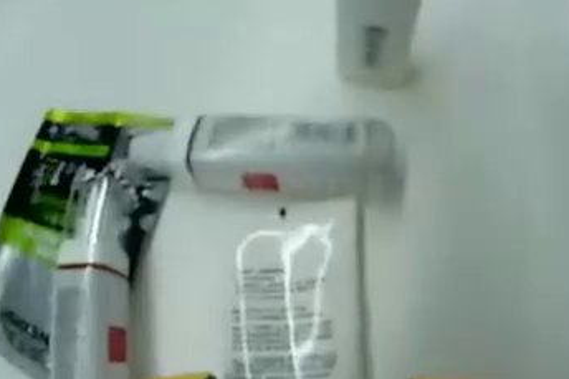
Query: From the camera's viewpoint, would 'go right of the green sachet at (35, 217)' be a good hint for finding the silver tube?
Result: yes
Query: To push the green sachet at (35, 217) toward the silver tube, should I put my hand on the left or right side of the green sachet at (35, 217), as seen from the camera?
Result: left
